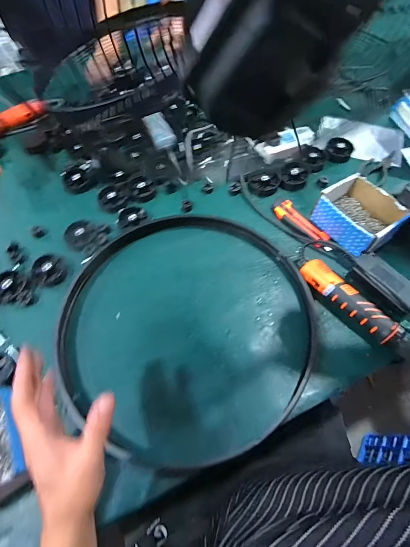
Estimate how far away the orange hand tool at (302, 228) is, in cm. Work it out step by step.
Opposite edges: (277, 203), (329, 251)
Physical span across the view ≈ 14.9 cm
Apparent span = √((329 − 277)² + (251 − 203)²) = 71 px
Focal length ≈ 290 px
Distance from the camera = focal length × physical span ÷ apparent span = 290 × 14.9 ÷ 71 = 60.9 cm
